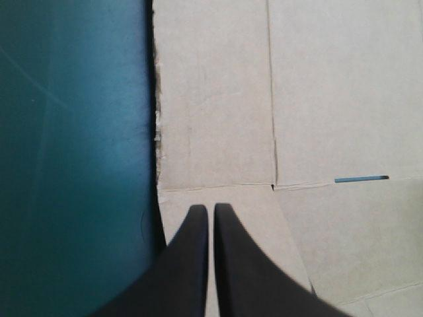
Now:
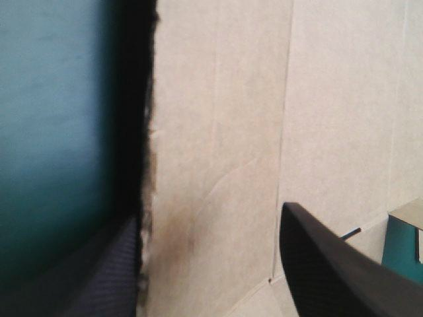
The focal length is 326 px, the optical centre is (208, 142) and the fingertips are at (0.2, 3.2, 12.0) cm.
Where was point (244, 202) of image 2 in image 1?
[233, 118]
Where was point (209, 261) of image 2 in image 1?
[206, 145]
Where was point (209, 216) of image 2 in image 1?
[202, 117]
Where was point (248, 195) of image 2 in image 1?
[237, 115]
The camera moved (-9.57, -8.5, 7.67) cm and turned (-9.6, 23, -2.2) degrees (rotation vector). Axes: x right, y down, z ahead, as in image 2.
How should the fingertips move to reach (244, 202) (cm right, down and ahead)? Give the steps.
In image 1: (233, 118)
Lens distortion: small
Corrected for the turn = (233, 118) rotated by (9.6, -23, 2.2) degrees = (99, 57)
Parallax in x = 99 − 244 = -145 px
Pixels from centre = 99 − 208 = -109 px
Depth = (focal length × move right − pixels from centre × move ahead) / parallax = (326 × (-9.57) − (-109) × 7.67) / (-145) = (-3119.82 − (-836.03)) / (-145) = -2283.79 / (-145) = 15.8 cm
Right of the camera = (x − centre x) × depth / focal length = (244 − 208) × 15.8 / 326 = 1.7 cm
Down from the camera = (y − centre y) × depth / focal length = (202 − 142) × 15.8 / 326 = 2.9 cm
Offset = (right, down, depth) − fingertips = (1.7, 2.9, 15.8) − (0.2, 3.2, 12.0) = (1.5, -0.3, 3.8) cm
If I closed now, would that point be between the fingertips? no
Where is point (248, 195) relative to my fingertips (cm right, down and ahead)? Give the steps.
In image 1: (237, 115)
Lens distortion: small
Corrected for the turn = (237, 115) rotated by (9.6, -23, 2.2) degrees = (103, 54)
Parallax in x = 103 − 248 = -145 px
Pixels from centre = 103 − 208 = -105 px
Depth = (focal length × move right − pixels from centre × move ahead) / parallax = (326 × (-9.57) − (-105) × 7.67) / (-145) = (-3119.82 − (-805.35)) / (-145) = -2314.47 / (-145) = 16.0 cm
Right of the camera = (x − centre x) × depth / focal length = (248 − 208) × 16.0 / 326 = 2.0 cm
Down from the camera = (y − centre y) × depth / focal length = (195 − 142) × 16.0 / 326 = 2.6 cm
Offset = (right, down, depth) − fingertips = (2.0, 2.6, 16.0) − (0.2, 3.2, 12.0) = (1.8, -0.6, 4.0) cm
If I closed now, would that point be between the fingertips? no
